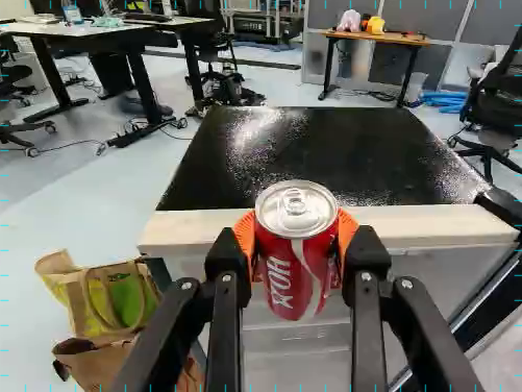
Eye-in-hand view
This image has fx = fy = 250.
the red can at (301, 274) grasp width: 4.7 centimetres
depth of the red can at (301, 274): 17.2 centimetres
